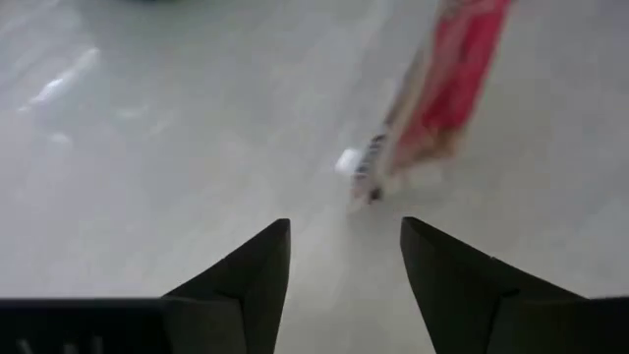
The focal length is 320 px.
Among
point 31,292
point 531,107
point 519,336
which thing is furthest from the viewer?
point 531,107

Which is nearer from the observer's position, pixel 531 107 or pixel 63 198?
pixel 63 198

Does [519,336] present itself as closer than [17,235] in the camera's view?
Yes

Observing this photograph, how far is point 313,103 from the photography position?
22.4 cm

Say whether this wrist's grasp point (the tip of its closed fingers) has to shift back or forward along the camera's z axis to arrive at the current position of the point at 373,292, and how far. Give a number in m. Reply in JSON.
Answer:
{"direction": "forward", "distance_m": 0.062}

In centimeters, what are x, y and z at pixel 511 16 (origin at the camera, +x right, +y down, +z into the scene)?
(16.4, -13.8, 26.5)

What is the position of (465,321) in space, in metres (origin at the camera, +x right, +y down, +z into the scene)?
(0.032, 0.031, 0.069)

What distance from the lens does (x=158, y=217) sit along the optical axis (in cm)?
18.8

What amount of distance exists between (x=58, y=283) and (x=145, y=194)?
2.53 inches

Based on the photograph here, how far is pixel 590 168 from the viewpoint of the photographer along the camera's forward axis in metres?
0.20

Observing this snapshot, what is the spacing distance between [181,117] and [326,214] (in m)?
0.12

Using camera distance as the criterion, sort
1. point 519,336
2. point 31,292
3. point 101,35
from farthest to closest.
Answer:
1. point 101,35
2. point 31,292
3. point 519,336

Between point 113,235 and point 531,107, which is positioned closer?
point 113,235

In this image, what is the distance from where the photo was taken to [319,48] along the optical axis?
24.6cm

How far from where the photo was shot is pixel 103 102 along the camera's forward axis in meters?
0.22

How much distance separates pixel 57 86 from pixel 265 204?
18.1 cm

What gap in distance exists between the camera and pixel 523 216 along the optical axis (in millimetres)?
190

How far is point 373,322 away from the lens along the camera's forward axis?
0.17 m

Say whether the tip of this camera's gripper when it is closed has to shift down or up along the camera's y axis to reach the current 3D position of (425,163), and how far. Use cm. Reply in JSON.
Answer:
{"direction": "up", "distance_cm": 3.0}

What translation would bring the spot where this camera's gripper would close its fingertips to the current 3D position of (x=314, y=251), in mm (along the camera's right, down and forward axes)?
(-11, 21, 72)

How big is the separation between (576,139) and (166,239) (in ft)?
0.89

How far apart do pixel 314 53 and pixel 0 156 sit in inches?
8.77

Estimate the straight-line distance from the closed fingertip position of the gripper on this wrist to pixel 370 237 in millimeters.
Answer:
79

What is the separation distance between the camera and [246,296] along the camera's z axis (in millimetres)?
61

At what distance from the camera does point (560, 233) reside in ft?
0.61

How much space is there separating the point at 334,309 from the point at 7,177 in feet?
0.71

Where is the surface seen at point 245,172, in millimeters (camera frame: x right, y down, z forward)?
(-45, -5, 201)
